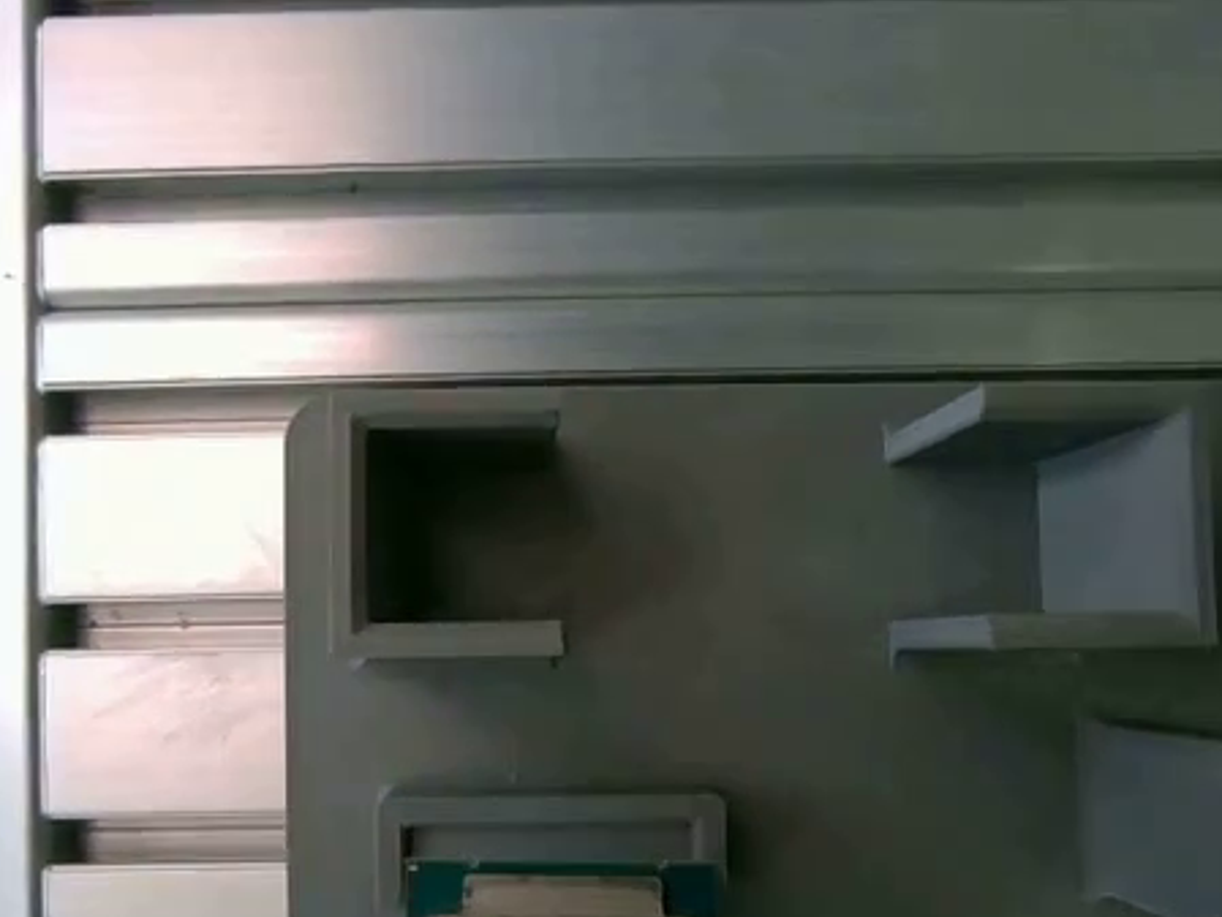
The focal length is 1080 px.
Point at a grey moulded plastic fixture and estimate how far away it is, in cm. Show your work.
Location: (1119, 534)
Edge pixels: (1042, 388), (1053, 649)
Size in the image = √((1053 − 1042)² + (649 − 388)²) = 261 px
True size ≈ 3.8 cm
Distance = focal length × true size ÷ size in the image = 1080 × 3.8 ÷ 261 = 15.7 cm
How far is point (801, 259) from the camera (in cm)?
20.1
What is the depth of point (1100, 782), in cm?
18.8
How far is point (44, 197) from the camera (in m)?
0.204
